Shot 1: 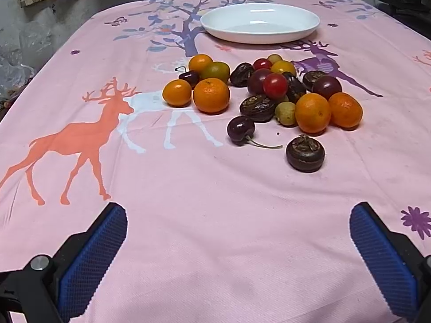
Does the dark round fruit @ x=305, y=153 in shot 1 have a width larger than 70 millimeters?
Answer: nope
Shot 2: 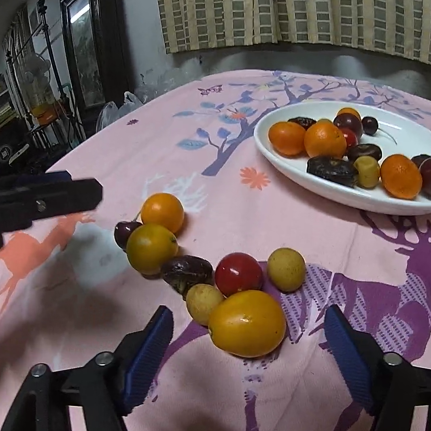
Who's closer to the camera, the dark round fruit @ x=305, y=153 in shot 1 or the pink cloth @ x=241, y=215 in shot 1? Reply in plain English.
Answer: Of the pink cloth @ x=241, y=215 in shot 1 and the dark round fruit @ x=305, y=153 in shot 1, the one nearer the lens is the pink cloth.
